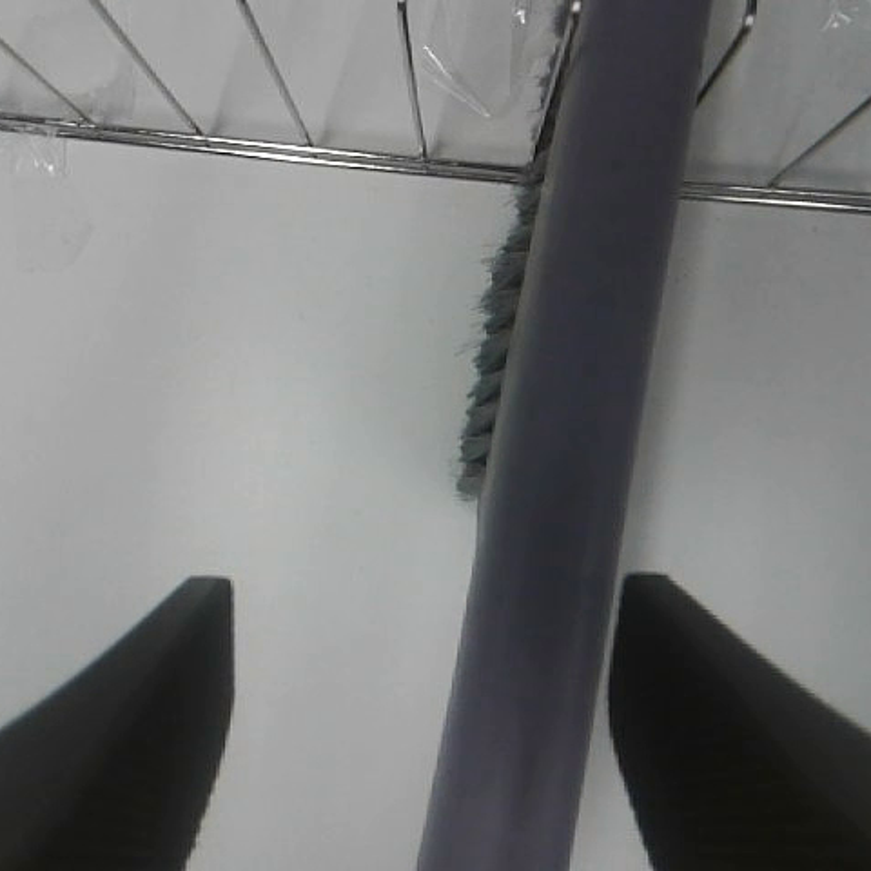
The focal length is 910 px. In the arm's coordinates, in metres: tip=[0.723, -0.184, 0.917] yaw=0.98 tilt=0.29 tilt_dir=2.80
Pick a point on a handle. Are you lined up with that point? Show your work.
Handle: pixel (587, 456)
Spot straight below the gripper: (450, 454)
Error right in the picture ≈ 0.029 m
Error up in the picture ≈ 0.016 m
Picture right, in the arm's axes = (cos(yaw), sin(yaw)) = (cos(0.98), sin(0.98)) = (0.557, 0.830)
Picture up, in the arm's axes = (-sin(yaw), cos(yaw)) = (-0.830, 0.557)
Move = error right × picture right + error up × picture up = 0.029 × (0.557, 0.830) + 0.016 × (-0.830, 0.557) = (0.003, 0.033) m
Target = tip + move = (0.723, -0.184) + (0.003, 0.033) = (0.726, -0.151) m
Length of the move = √(0.003² + 0.033²) = 0.033 m
Lined up (within 0.02 m)? 0.033 ≥ 0.02, so no
